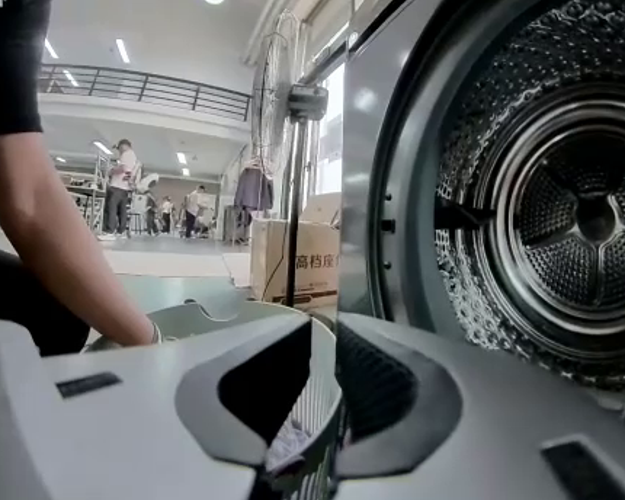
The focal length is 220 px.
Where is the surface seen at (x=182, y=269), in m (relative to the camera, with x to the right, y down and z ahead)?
(-1.099, 0.196, 1.749)

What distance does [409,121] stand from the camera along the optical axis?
195 mm

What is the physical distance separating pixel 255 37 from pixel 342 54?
285.3 cm

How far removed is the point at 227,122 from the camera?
4.065 metres

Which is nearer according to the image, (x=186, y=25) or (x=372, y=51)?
(x=372, y=51)

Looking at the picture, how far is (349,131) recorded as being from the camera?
27.3cm

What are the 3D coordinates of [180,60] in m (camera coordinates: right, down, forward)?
(-2.845, -3.781, 3.125)

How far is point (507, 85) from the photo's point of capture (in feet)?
0.861

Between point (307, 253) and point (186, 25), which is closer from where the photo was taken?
point (307, 253)

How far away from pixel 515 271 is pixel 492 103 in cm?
41.0

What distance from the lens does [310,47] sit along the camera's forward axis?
2.801m

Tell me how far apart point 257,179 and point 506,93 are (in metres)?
3.251

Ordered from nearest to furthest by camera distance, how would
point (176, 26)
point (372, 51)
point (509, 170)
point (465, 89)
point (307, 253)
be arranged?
1. point (465, 89)
2. point (372, 51)
3. point (509, 170)
4. point (307, 253)
5. point (176, 26)

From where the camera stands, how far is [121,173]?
2580 millimetres

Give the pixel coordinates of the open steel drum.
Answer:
(595, 220)

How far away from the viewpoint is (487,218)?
1.519 feet

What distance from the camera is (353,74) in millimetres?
251

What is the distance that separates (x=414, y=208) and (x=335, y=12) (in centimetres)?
396.2
